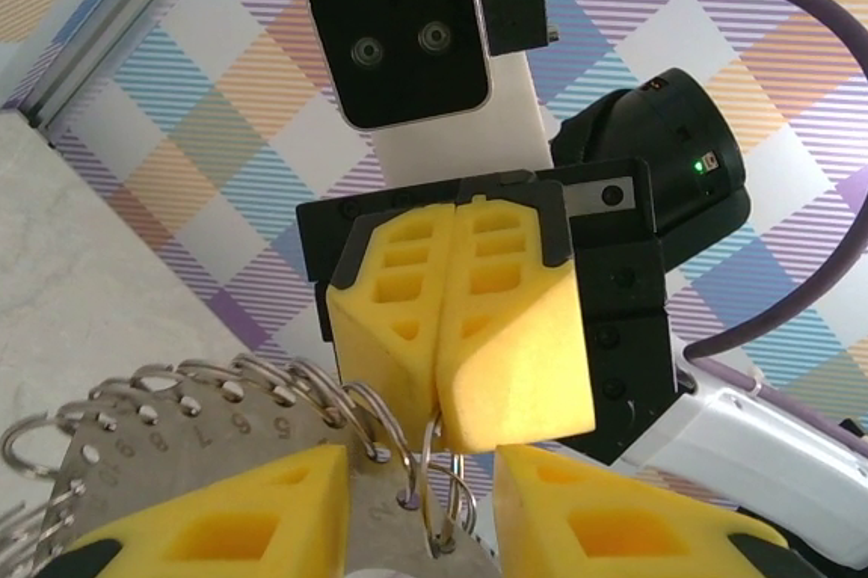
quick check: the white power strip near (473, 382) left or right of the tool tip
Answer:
Not in view.
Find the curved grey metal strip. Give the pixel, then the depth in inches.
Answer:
(141, 438), 4.4 in
